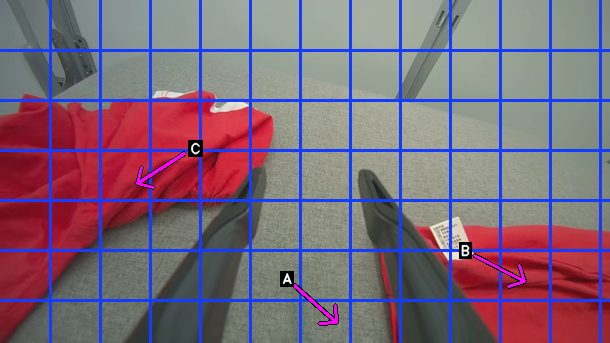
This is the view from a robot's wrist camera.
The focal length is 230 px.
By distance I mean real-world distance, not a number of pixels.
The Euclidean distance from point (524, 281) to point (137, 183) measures two hundred ninety-nine millimetres.
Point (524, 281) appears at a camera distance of one hundred seventy-nine millimetres.
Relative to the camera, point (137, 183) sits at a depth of one hundred forty-four millimetres.
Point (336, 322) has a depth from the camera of one hundred fifty-two millimetres.
